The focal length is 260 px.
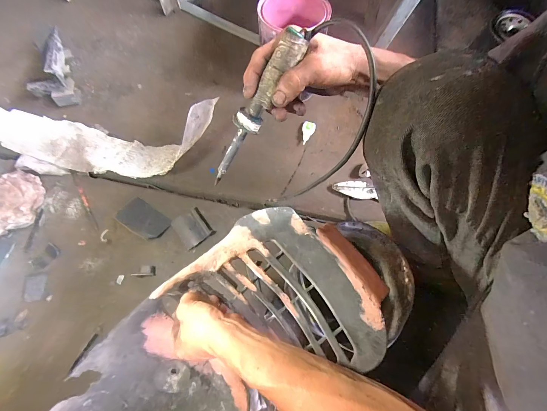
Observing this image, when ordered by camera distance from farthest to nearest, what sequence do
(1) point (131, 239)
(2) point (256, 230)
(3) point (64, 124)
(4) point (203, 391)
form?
(3) point (64, 124) > (1) point (131, 239) > (4) point (203, 391) > (2) point (256, 230)

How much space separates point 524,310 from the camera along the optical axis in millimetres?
239

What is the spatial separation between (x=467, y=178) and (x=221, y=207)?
0.488 meters

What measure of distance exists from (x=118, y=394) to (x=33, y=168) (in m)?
0.551

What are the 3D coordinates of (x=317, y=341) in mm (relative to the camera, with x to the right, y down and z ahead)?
(55, 170, 327)

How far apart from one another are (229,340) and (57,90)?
2.622ft

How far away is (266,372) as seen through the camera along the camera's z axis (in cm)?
24.9

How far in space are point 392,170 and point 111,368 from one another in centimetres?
48.8

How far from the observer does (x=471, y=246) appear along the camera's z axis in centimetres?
30.0

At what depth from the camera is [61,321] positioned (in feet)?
1.727

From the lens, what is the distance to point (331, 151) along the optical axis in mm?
673

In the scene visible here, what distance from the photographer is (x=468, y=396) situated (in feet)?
1.094

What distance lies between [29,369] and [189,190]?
453mm

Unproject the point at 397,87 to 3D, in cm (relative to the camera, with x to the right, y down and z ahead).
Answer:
(11.0, -10.5, 23.2)

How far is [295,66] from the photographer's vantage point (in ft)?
0.890

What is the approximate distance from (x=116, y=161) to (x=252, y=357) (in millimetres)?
569

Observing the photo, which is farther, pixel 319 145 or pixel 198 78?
pixel 198 78

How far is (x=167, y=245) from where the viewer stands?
583 mm

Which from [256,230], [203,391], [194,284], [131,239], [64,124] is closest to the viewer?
[256,230]

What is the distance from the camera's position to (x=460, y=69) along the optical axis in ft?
0.653

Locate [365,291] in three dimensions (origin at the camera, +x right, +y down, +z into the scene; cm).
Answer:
(9.7, 9.1, 27.5)

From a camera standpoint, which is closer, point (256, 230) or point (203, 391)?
point (256, 230)

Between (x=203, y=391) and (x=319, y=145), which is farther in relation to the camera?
(x=319, y=145)
